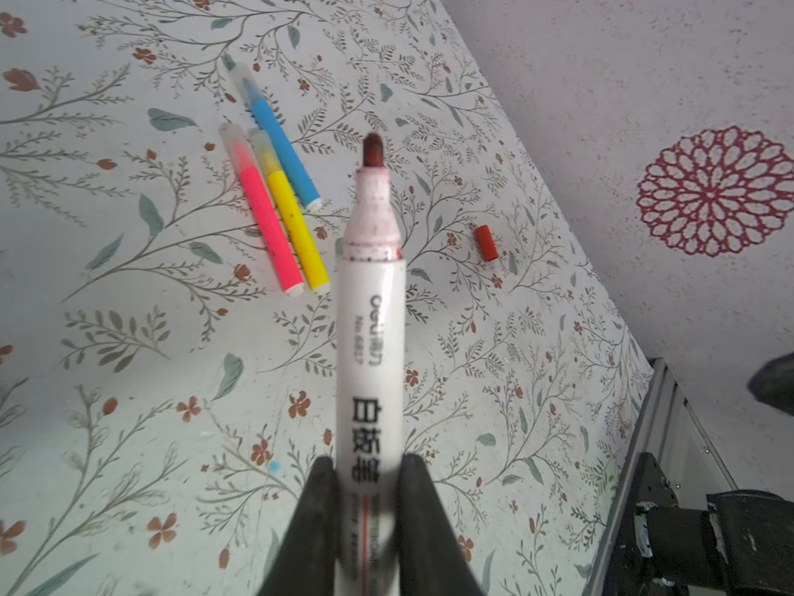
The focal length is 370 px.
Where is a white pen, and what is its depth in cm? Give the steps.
Location: (369, 338)
Opposite edges: (337, 365), (404, 366)
Size in pixels = √((404 − 337)² + (366 − 365)²) = 67 px
Actual size ≈ 1.5 cm
Depth = focal length × actual size ÷ size in pixels = 370 × 1.5 ÷ 67 = 8.3 cm
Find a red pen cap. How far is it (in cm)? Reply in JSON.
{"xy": [486, 243], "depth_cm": 43.5}
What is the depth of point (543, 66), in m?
0.63
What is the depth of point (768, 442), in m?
0.56
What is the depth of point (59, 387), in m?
0.19
